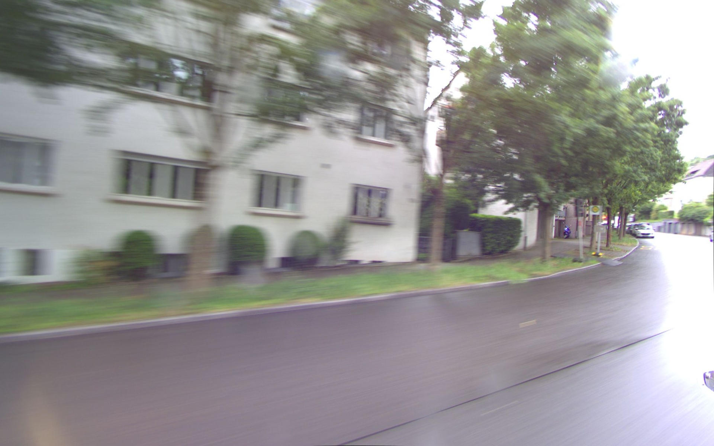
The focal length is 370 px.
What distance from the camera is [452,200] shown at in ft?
56.5

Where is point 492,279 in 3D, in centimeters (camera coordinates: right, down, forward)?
(385, 150, 1065)

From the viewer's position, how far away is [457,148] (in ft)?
41.5

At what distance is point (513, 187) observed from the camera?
12.0 metres

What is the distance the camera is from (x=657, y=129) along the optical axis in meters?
17.3

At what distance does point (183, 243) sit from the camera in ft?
34.6

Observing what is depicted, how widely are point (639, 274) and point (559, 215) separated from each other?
77.8 feet

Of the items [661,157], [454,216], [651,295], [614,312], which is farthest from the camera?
[661,157]

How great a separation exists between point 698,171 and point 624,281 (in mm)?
89667

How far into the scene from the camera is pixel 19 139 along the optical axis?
1020cm

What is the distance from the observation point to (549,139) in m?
11.7

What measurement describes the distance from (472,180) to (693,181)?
290 ft

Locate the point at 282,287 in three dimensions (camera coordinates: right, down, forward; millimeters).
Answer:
(-1763, 1350, 8397)

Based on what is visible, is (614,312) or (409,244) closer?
(614,312)

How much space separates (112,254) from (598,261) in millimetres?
18489

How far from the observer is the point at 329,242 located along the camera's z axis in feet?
42.6

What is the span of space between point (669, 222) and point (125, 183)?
90.5 meters

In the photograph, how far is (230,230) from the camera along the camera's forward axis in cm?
1089

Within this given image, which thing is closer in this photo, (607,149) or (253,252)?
(253,252)

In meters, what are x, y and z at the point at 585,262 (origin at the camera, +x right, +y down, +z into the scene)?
(9.41, 1.49, 15.28)

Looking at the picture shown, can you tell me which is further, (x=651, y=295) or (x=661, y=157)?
(x=661, y=157)

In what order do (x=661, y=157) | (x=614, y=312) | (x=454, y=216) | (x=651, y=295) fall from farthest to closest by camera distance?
1. (x=661, y=157)
2. (x=454, y=216)
3. (x=651, y=295)
4. (x=614, y=312)

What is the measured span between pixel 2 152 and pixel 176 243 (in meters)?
4.44
